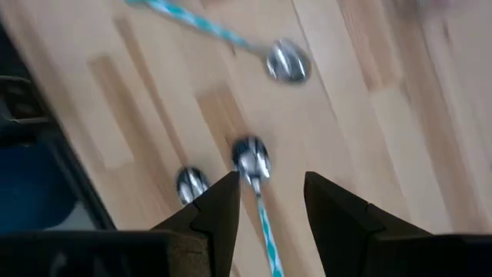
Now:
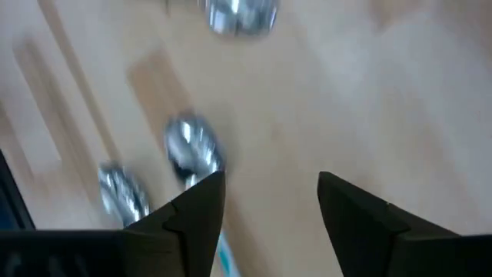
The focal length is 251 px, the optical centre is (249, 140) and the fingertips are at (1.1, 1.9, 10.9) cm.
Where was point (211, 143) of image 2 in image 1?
[265, 156]
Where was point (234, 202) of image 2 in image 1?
[274, 197]
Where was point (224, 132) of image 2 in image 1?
[269, 145]
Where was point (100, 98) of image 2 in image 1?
[172, 113]
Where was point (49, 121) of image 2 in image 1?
[123, 125]
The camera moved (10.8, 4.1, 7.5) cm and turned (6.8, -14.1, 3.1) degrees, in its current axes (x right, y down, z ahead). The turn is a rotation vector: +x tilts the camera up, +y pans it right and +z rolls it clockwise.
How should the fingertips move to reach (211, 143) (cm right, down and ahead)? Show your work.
Match in image 1: (265, 156)
Lens distortion: small
Without the rotation = (265, 156) rotated by (-6.8, 14.1, -3.1) degrees = (332, 185)
Disparity in x = 332 - 211 = 121 px
Pixels from centre = 332 - 249 = 83 px
Depth = (focal length * move right - pixels from centre * move ahead) / disparity = (251 * 10.8 - 83 * 7.5) / 121 = (2710.8 - 622.5) / 121 = 2088.3 / 121 = 17.3 cm
Right of the camera = (x - centre x) * depth / focal length = (211 - 249) * 17.3 / 251 = -2.6 cm
Down from the camera = (y - centre y) * depth / focal length = (143 - 140) * 17.3 / 251 = 0.2 cm
From the fingertips = (right, down, depth) - fingertips = (-2.6, 0.2, 17.3) - (1.1, 1.9, 10.9) = (-3.7, -1.7, 6.4) cm
If I closed now, would that point be between the fingertips? no
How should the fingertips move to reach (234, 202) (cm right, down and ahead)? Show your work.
Match in image 1: (274, 197)
Lens distortion: small
Without the rotation = (274, 197) rotated by (-6.8, 14.1, -3.1) degrees = (346, 231)
Disparity in x = 346 - 234 = 112 px
Pixels from centre = 346 - 249 = 97 px
Depth = (focal length * move right - pixels from centre * move ahead) / disparity = (251 * 10.8 - 97 * 7.5) / 112 = (2710.8 - 727.5) / 112 = 1983.3 / 112 = 17.7 cm
Right of the camera = (x - centre x) * depth / focal length = (234 - 249) * 17.7 / 251 = -1.1 cm
Down from the camera = (y - centre y) * depth / focal length = (202 - 140) * 17.7 / 251 = 4.4 cm
From the fingertips = (right, down, depth) - fingertips = (-1.1, 4.4, 17.7) - (1.1, 1.9, 10.9) = (-2.2, 2.5, 6.8) cm
If I closed now, would that point be between the fingertips? no
